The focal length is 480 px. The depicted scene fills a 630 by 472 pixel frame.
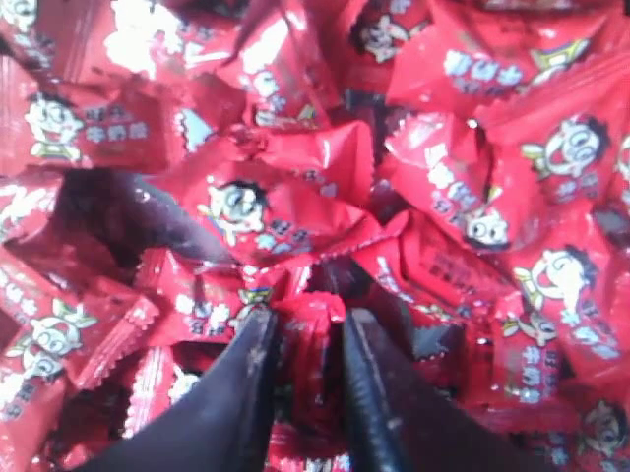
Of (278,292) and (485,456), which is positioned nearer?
(485,456)

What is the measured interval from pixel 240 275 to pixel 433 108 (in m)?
0.056

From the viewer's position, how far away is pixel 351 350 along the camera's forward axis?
0.097 meters

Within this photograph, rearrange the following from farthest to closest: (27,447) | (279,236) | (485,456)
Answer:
(27,447)
(279,236)
(485,456)

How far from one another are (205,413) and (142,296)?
1.88 inches

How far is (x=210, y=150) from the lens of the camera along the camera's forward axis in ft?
0.320

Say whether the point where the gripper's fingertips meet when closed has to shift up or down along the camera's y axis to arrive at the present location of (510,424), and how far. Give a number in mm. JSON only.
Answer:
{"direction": "down", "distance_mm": 20}

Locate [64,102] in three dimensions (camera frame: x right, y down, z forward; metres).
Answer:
(-0.052, -0.024, 0.103)

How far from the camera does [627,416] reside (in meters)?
0.109

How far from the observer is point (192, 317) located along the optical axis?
0.112 m

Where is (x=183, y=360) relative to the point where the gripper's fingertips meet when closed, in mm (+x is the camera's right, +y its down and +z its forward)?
(-32, 4, 0)

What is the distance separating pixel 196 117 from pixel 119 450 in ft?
0.226

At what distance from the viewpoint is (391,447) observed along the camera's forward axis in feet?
0.238

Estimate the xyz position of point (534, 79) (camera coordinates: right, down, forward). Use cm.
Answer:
(4.2, -2.6, 9.3)

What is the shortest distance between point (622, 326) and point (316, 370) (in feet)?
0.218

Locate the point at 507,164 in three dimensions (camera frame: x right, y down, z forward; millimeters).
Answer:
(40, -10, 100)

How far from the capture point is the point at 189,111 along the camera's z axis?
0.353 feet

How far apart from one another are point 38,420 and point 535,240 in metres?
0.122

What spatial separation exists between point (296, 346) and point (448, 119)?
0.056 meters

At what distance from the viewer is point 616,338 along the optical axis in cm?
10.6

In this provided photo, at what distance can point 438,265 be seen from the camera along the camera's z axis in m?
0.106

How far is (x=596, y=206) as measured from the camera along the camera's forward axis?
4.04 inches

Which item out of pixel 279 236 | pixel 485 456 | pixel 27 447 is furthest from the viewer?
pixel 27 447

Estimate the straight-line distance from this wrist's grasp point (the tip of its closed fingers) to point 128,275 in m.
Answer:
0.049

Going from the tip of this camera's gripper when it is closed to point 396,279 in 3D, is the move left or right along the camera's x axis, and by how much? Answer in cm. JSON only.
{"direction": "right", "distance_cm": 1.9}

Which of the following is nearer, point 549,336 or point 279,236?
point 279,236
